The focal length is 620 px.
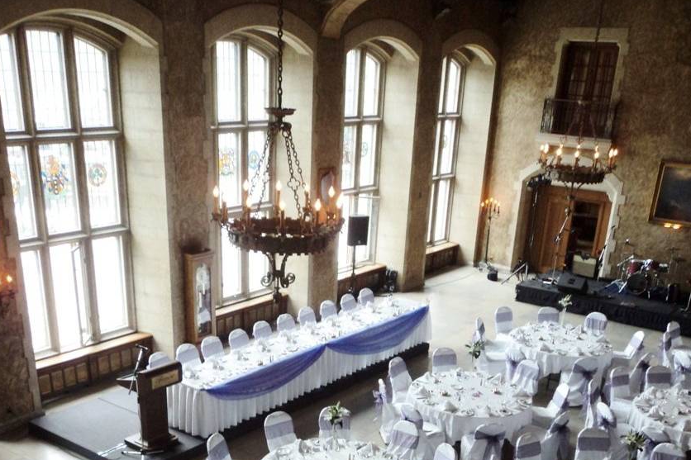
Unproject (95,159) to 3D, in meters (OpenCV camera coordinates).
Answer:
(-3.64, -1.02, 9.07)

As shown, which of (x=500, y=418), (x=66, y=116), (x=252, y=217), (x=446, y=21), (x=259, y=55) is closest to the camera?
(x=252, y=217)

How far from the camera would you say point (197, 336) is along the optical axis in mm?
9874

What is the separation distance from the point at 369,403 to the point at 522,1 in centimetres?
1046

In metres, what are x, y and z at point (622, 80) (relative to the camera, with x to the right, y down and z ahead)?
(6.05, -3.26, 13.65)

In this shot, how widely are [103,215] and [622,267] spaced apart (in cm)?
1105

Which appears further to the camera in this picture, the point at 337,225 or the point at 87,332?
the point at 87,332

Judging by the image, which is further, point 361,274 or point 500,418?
point 361,274

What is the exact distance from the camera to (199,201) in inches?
378

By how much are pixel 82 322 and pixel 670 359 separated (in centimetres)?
914

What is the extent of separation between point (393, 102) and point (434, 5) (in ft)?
6.95

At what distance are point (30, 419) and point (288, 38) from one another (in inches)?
268

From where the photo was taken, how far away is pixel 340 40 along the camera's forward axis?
11065mm

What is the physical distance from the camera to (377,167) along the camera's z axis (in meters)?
13.9

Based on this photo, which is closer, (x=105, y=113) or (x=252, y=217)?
(x=252, y=217)

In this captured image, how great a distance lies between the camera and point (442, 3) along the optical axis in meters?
12.7

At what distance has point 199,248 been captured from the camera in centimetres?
970

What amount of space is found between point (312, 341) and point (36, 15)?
5.51 metres

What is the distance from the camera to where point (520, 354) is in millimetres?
9243

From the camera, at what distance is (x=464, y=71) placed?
611 inches

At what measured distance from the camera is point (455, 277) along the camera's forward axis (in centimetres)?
1562

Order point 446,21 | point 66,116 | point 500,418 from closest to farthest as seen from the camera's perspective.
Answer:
point 500,418, point 66,116, point 446,21

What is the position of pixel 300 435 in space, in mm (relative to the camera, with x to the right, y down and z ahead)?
(-592, 2702, 8190)
